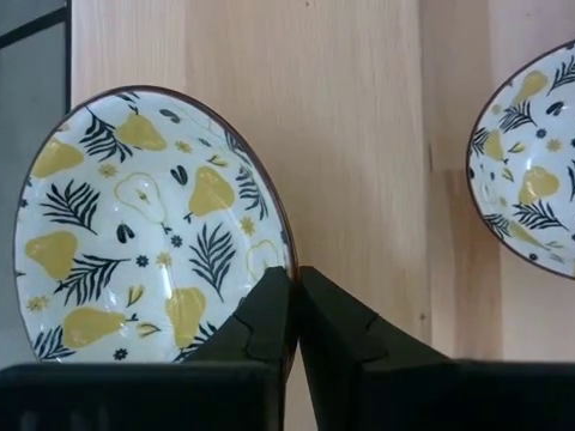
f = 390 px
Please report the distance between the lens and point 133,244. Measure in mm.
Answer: 153
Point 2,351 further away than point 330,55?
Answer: Yes.
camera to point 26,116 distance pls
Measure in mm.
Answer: 1986
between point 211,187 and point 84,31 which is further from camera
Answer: point 84,31
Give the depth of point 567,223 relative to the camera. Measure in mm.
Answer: 236
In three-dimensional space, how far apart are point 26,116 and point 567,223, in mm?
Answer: 2414
